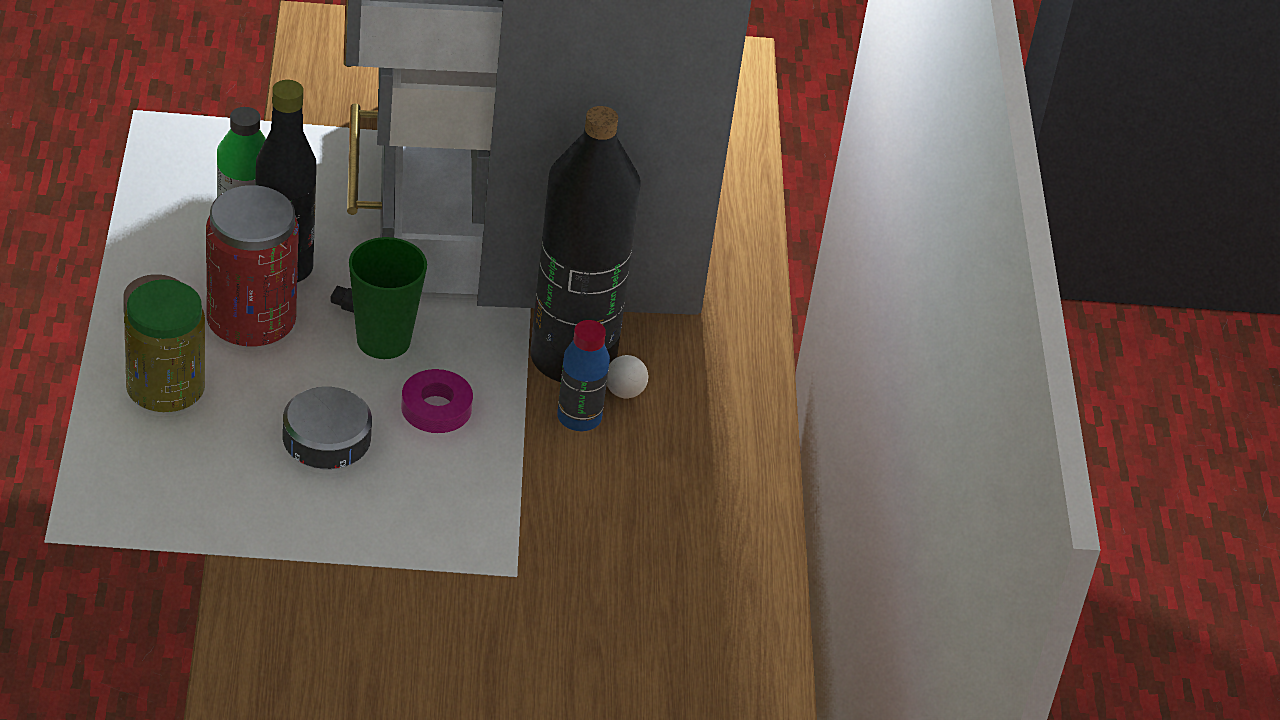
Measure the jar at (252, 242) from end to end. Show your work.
Real size ≈ 16.2 cm
Endpoints: (252, 185), (252, 346)
Size in the image = 346 - 185 = 161 px
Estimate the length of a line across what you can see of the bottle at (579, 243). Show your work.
Real size ≈ 8.5 cm
Endpoints: (542, 239), (631, 250)
Size in the image = sqrt((631 - 542)^2 + (250 - 239)^2) = 90 px
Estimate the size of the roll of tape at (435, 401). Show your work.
Real size ≈ 6.9 cm
Endpoints: (401, 401), (472, 401)
Size in the image = 472 - 401 = 71 px
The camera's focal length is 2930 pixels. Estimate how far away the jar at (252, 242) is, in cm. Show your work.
Distance from the camera = focal length * real size / size in the image = 2930 * 16.2 / 161 = 294.8 cm
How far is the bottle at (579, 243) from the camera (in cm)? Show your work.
Distance from the camera = focal length * real size / size in the image = 2930 * 8.5 / 90 = 276.7 cm
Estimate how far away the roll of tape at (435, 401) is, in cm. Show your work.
Distance from the camera = focal length * real size / size in the image = 2930 * 6.9 / 71 = 284.7 cm
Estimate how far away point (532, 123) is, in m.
2.822
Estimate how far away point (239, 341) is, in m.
2.901
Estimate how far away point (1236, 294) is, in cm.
411.0
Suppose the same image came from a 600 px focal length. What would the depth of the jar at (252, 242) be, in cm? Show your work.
Distance from the camera = focal length * real size / size in the image = 600 * 16.2 / 161 = 60.4 cm
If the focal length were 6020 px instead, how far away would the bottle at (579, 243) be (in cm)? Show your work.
Distance from the camera = focal length * real size / size in the image = 6020 * 8.5 / 90 = 568.6 cm
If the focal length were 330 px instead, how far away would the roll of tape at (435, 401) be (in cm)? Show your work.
Distance from the camera = focal length * real size / size in the image = 330 * 6.9 / 71 = 32.1 cm
